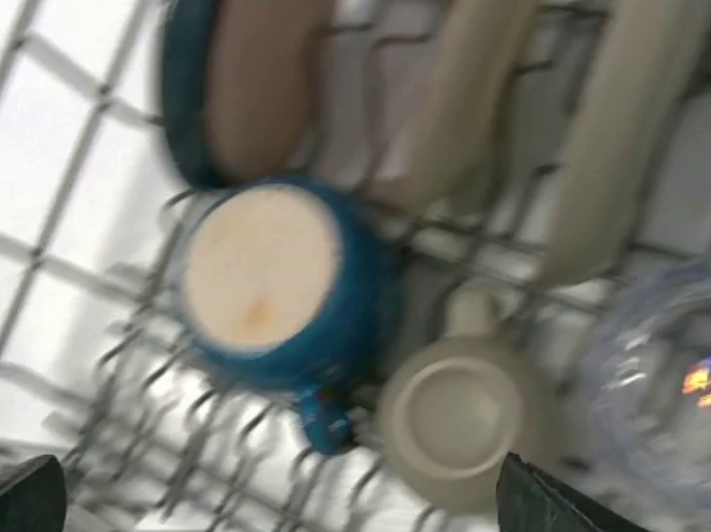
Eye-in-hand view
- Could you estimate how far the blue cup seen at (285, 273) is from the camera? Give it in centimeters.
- 26.9 centimeters
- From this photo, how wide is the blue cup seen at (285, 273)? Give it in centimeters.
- 8.4 centimeters
